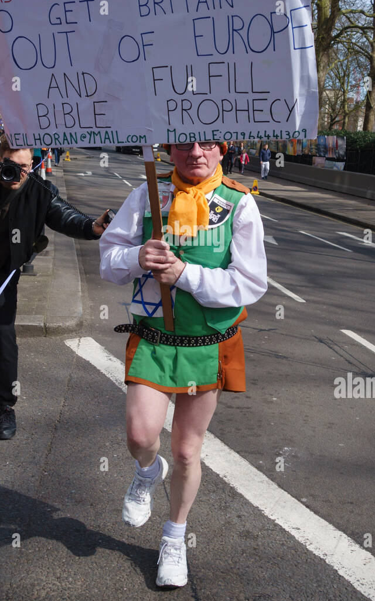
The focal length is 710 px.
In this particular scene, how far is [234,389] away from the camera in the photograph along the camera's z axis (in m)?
3.07

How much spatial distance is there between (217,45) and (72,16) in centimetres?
62

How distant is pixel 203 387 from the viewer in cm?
296

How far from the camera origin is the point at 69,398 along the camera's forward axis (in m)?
5.27

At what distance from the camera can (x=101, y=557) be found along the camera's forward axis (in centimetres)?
327

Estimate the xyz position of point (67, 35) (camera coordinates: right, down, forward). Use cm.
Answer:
(-50, -110, 291)

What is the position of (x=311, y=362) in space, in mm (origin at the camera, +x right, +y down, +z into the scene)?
(1154, 576, 6659)

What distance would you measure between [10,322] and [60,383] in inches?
44.4

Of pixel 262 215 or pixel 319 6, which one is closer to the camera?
pixel 262 215

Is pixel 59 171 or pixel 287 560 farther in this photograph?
pixel 59 171

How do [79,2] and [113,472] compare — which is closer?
[79,2]

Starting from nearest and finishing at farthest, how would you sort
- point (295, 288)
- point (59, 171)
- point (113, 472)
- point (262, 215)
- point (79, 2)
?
point (79, 2) < point (113, 472) < point (295, 288) < point (262, 215) < point (59, 171)

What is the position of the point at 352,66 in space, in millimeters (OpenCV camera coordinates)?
(13546, -19234, 57487)

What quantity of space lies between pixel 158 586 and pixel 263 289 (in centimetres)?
132

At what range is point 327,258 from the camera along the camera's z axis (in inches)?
526

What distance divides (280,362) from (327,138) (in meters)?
28.9

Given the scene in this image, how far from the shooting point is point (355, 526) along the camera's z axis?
3695 mm

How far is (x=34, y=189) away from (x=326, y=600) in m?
2.75

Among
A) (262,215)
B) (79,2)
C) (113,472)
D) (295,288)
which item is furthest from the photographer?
(262,215)

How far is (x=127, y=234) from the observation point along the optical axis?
2.99m

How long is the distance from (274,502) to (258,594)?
85 cm

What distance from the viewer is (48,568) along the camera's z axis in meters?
3.16

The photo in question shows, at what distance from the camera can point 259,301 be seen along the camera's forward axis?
913cm
